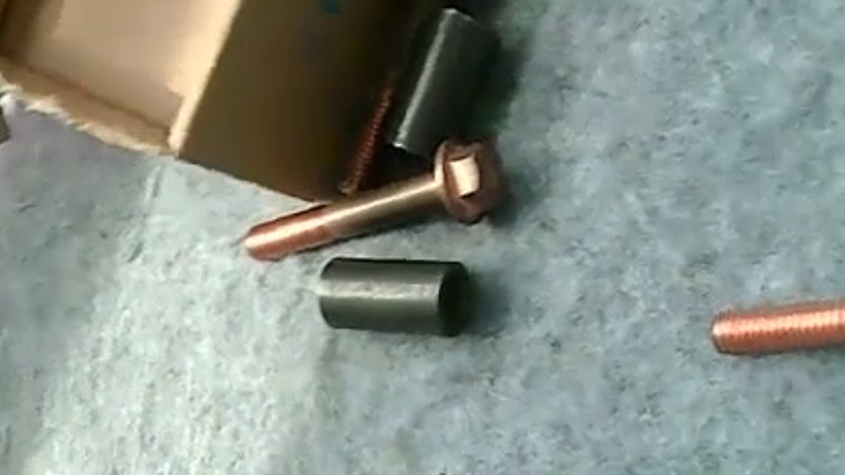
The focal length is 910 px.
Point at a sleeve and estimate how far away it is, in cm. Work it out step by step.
Location: (393, 299)
Edge pixels: (315, 291), (467, 299)
Size in the image = sqrt((467 - 315)^2 + (299 - 291)^2) = 152 px
Real size ≈ 3.8 cm
Depth = focal length * real size / size in the image = 910 * 3.8 / 152 = 22.8 cm
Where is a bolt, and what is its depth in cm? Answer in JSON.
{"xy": [380, 212], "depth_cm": 22.4}
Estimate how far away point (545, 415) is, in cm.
21.3
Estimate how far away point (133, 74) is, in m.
0.273
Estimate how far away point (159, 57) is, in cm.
26.9
